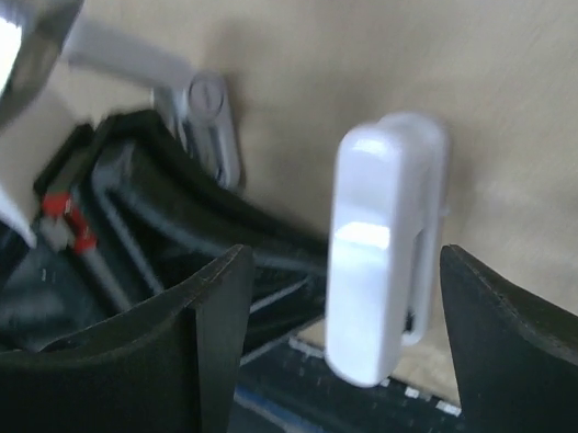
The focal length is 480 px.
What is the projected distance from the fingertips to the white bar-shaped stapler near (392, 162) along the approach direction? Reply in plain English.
In the gripper's forward direction, the gap from the tips to the white bar-shaped stapler near (392, 162) measures 0.025 m.
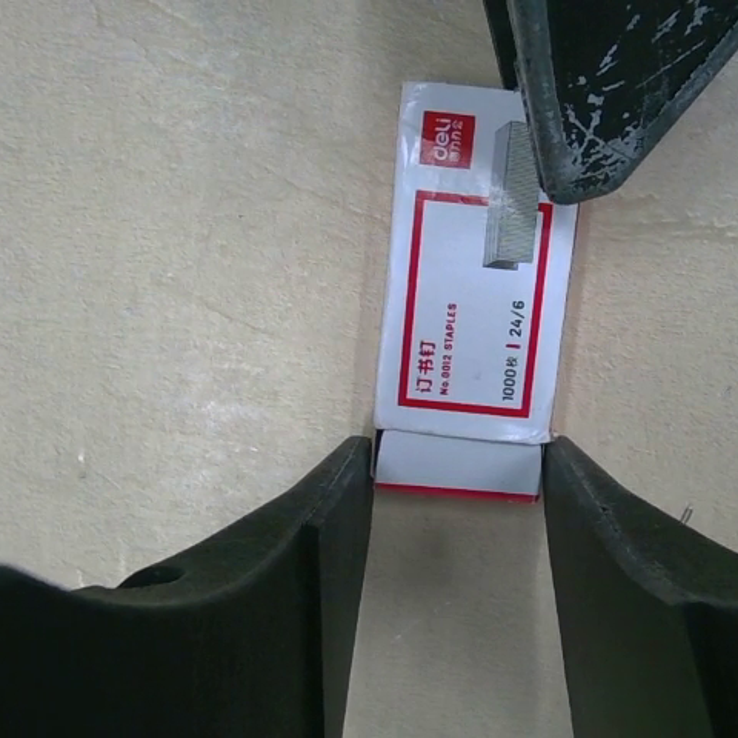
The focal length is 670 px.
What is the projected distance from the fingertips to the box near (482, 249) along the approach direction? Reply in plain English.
In the gripper's forward direction, the gap from the tips to the box near (482, 249) measures 0.029 m.
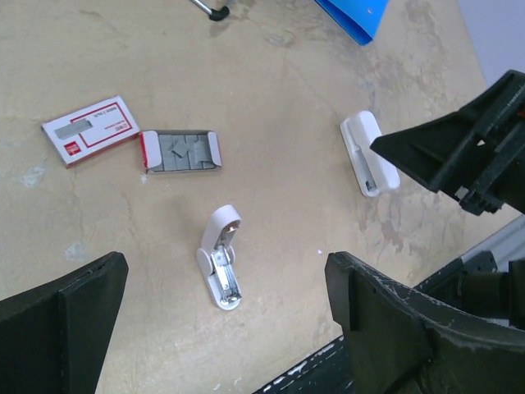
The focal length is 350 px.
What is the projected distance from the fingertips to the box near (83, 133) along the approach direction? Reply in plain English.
In the gripper's forward direction, the gap from the tips to the box near (83, 133) measures 0.153 m.
